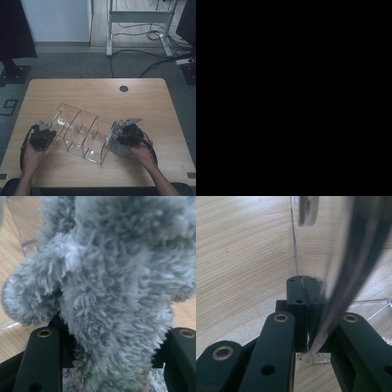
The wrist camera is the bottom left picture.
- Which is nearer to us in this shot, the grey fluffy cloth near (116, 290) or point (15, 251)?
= grey fluffy cloth near (116, 290)
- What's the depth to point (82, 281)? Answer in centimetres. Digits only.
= 6.2
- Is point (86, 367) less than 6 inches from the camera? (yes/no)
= Yes.
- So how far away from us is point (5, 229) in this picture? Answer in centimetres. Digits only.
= 18.2
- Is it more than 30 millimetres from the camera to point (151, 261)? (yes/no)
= Yes.
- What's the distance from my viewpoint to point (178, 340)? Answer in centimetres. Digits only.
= 6.9
